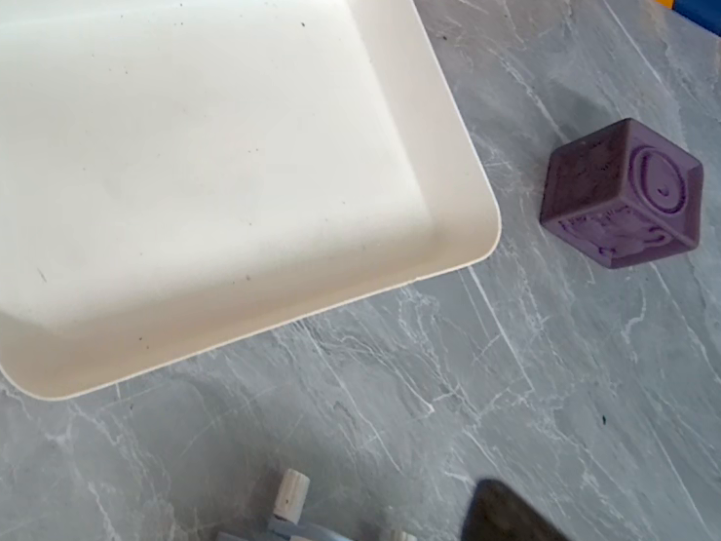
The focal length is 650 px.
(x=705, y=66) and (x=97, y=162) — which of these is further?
(x=705, y=66)

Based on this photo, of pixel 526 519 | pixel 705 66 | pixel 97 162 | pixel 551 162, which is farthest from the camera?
pixel 705 66

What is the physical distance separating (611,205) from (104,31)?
0.30 metres

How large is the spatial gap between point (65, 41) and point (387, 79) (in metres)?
0.20

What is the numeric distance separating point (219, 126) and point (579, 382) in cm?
25.2

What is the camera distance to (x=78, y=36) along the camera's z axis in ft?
1.03

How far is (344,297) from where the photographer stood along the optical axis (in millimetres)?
346

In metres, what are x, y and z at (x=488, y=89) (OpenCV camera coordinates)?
(0.080, -0.115, 0.468)

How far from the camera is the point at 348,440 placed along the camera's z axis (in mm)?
359

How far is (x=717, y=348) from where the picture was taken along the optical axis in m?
0.52

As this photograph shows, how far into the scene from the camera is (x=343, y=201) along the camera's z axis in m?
0.39

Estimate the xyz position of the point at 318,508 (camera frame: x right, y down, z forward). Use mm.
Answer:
(-25, 103, 342)

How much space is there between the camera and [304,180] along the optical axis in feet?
1.22

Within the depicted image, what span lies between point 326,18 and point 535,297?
7.90 inches

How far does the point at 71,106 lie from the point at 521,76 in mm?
313

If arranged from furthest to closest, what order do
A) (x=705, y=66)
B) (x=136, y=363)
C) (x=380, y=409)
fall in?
1. (x=705, y=66)
2. (x=380, y=409)
3. (x=136, y=363)

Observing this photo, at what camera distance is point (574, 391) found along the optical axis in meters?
0.45

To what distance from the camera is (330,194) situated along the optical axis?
38.2 cm

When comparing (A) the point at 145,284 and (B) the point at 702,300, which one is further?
(B) the point at 702,300

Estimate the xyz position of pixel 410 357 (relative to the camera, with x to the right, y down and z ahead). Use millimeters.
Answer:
(21, 41, 390)

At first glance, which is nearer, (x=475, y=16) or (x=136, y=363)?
(x=136, y=363)

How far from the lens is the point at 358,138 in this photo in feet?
1.31

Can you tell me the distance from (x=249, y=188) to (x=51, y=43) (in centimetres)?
13.0
